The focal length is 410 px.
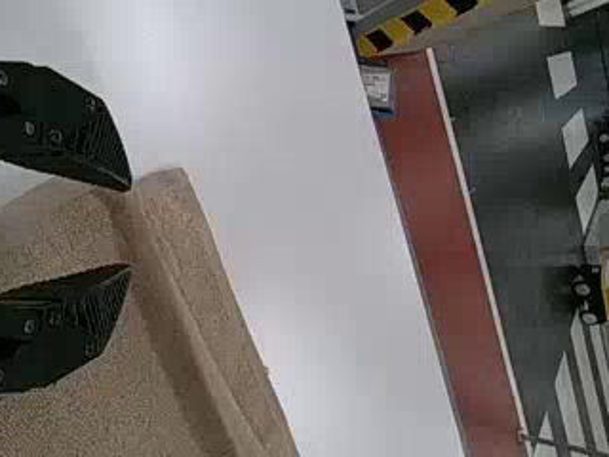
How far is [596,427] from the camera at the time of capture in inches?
194.06

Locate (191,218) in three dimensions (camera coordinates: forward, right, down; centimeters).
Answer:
(28.8, -8.1, -0.7)

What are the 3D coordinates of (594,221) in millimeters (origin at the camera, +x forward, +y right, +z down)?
(6592, 4403, -101)

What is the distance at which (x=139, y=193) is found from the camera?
0.259 metres

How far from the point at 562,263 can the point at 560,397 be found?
1473 millimetres

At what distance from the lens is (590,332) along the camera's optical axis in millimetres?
5359

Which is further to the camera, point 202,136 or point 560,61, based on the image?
point 560,61

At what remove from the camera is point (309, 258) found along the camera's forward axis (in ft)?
1.257

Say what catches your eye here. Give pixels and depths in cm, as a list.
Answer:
- towel [202, 372]: 28.0 cm

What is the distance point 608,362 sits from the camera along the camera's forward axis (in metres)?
5.840

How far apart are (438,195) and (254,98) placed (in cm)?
240.4

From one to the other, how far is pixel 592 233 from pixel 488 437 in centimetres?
483.2

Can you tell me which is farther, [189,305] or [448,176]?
[448,176]

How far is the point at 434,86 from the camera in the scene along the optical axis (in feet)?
9.011

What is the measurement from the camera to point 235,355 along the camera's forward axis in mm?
308

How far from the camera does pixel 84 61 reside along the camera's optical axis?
248 mm

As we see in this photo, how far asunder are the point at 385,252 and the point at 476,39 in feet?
12.115

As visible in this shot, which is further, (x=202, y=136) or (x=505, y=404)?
(x=505, y=404)
